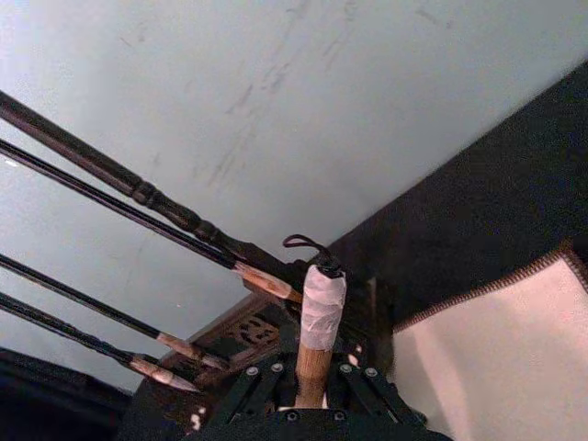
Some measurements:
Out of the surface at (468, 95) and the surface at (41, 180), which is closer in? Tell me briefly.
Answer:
Pretty sure it's the surface at (468, 95).
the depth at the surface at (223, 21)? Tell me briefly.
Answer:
28.6 cm or so.
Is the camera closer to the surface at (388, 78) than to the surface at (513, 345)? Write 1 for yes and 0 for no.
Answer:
0
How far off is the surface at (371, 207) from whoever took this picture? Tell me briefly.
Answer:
Estimated at 39.7 cm.
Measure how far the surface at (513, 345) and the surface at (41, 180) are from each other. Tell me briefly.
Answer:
Straight line: 51.4 cm.
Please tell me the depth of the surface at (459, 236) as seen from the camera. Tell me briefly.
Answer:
Approximately 27.1 cm.
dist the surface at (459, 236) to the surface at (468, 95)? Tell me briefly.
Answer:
About 12.1 cm apart.
